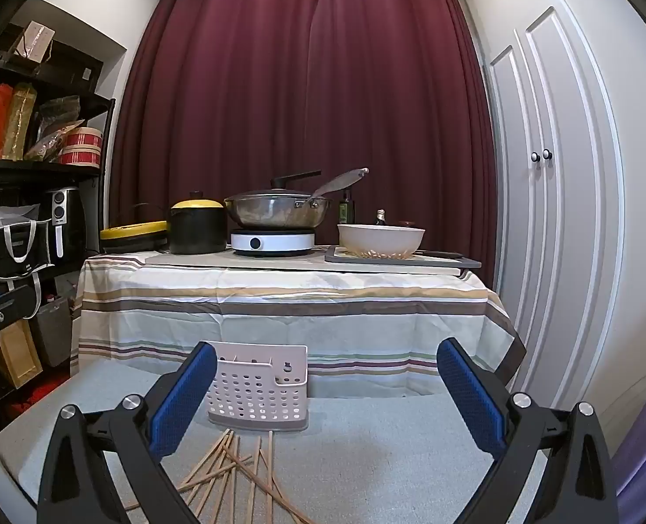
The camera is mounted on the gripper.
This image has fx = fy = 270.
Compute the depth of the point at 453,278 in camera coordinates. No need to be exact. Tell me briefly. Maybe 599 mm.
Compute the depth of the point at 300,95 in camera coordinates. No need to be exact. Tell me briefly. Maybe 988 mm.
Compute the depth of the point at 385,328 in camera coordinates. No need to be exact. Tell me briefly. Maybe 573 mm.
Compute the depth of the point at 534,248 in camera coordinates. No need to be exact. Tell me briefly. Maybe 746 mm.
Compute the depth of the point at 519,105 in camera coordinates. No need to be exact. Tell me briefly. Maybe 710 mm.
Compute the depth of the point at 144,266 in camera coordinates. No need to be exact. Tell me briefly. Maybe 664 mm.
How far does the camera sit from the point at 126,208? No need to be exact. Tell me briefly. Close to 1040 mm.
